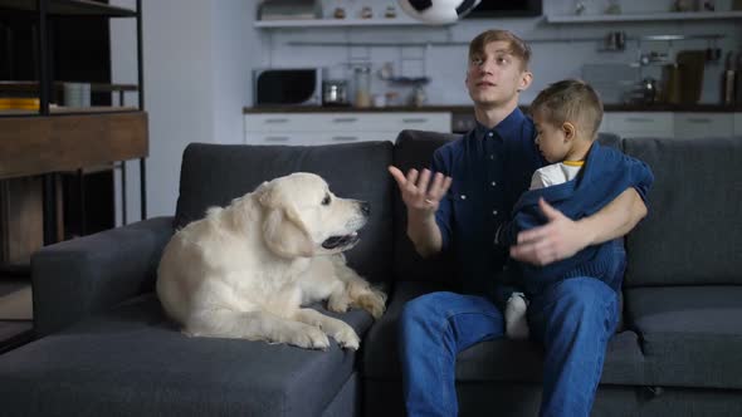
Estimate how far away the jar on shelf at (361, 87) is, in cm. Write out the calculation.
Edge pixels: (363, 66), (363, 108)
True size ≈ 31.9 cm
Size in the image = 108 - 66 = 42 px
Focal length ≈ 860 px
Depth = focal length · true size / size in the image = 860 · 31.9 / 42 = 653.2 cm
